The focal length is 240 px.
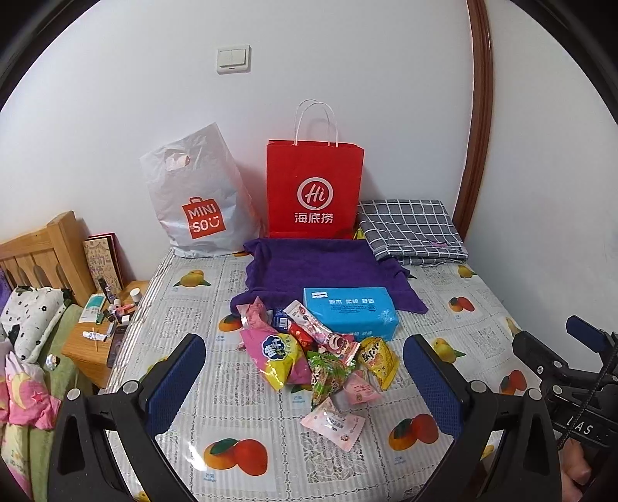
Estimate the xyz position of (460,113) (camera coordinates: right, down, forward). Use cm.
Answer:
(52.8, -52.4, 54.3)

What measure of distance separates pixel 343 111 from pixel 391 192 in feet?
0.973

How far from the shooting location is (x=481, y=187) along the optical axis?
637 millimetres

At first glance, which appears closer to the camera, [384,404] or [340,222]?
[384,404]

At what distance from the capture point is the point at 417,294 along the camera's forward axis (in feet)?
1.636

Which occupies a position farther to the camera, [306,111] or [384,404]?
[306,111]

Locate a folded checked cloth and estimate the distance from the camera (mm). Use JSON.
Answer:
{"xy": [410, 230], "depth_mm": 637}

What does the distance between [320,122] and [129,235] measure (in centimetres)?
71.2

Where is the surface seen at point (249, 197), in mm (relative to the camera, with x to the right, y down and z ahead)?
(-138, -178, 567)

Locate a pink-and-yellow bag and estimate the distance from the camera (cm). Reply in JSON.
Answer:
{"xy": [276, 357], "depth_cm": 29.8}

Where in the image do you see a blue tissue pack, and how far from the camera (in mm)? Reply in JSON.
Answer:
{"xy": [350, 313], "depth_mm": 368}

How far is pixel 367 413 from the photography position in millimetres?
281

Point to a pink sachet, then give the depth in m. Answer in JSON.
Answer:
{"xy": [334, 423], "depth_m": 0.255}

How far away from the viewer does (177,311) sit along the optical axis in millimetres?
418

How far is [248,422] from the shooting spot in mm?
264

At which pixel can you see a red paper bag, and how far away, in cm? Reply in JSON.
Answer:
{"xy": [315, 189], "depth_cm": 53.6}

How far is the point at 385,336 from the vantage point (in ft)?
1.259

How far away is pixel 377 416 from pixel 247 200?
525mm

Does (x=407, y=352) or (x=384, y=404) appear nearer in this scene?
(x=407, y=352)

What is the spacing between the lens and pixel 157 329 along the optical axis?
1.226 ft

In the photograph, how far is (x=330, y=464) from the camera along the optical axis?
0.724ft

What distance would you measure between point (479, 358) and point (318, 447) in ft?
1.126

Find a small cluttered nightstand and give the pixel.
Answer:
(101, 328)
